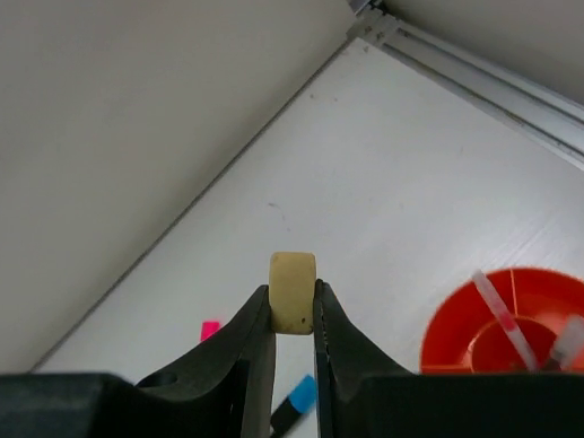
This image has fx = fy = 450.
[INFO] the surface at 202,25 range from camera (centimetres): 57.5
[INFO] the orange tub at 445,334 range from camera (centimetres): 34.9
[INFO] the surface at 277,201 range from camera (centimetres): 62.1
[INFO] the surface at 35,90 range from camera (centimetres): 52.8
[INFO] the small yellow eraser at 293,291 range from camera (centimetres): 12.5
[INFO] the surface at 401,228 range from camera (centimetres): 50.2
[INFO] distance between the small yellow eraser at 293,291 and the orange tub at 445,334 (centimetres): 26.5
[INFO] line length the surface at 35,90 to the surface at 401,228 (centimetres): 44.9
